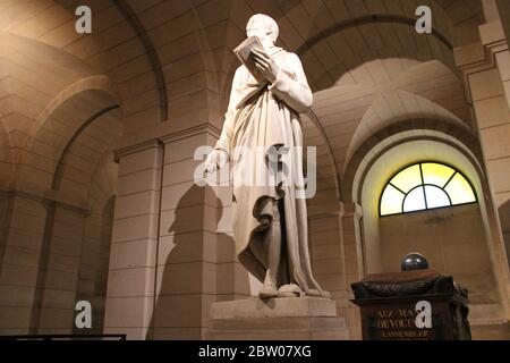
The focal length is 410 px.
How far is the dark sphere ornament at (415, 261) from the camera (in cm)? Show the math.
Edges: (401, 265), (428, 262)
Physical span ~ 33.1 cm
Span in pixels = sqrt((428 - 401)**2 + (265 - 262)**2) = 27 px
Depth = focal length * physical span / span in pixels = 410 * 33.1 / 27 = 502.6 cm
